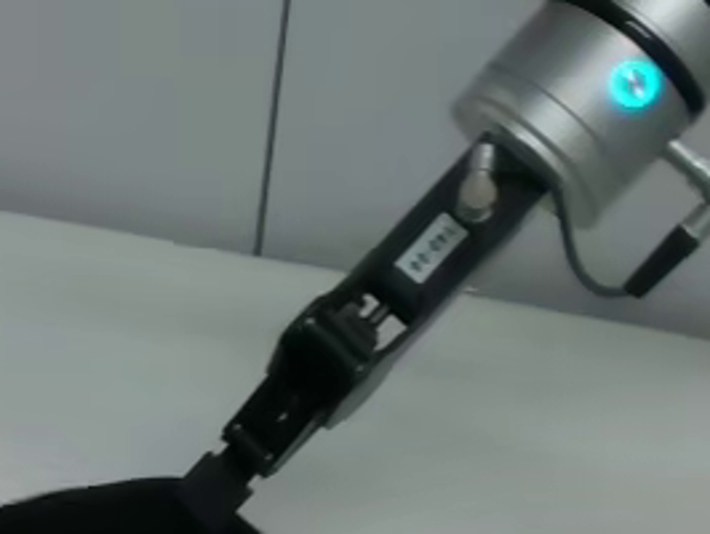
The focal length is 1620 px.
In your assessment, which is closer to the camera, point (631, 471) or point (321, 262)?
point (631, 471)

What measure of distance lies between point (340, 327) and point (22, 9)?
440mm

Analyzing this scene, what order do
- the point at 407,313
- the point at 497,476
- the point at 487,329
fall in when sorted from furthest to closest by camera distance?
the point at 487,329
the point at 497,476
the point at 407,313

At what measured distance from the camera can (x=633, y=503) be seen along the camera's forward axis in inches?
23.85

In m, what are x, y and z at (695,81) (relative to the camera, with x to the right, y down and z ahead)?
(0.096, -0.053, 0.481)

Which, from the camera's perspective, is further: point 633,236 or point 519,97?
point 633,236

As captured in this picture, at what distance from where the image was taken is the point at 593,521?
586mm

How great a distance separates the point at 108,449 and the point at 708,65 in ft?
0.82

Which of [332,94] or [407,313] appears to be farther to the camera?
[332,94]

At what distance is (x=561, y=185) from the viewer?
47.1 centimetres

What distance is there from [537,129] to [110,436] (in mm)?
216

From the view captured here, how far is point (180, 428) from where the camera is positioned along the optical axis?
2.000ft

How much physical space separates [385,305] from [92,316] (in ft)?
0.91

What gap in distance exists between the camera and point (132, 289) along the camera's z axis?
2.475 ft

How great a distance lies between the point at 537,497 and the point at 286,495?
9.2 centimetres

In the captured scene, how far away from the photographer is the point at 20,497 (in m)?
0.54

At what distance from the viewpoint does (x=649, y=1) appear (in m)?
0.48

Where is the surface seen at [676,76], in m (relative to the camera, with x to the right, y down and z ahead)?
(0.091, -0.055, 0.479)

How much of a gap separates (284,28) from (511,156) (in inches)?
14.32

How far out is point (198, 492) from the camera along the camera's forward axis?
49.5 centimetres

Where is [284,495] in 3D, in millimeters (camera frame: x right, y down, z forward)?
(-25, 80, 570)

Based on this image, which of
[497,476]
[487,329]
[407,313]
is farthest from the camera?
[487,329]

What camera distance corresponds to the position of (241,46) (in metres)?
0.82
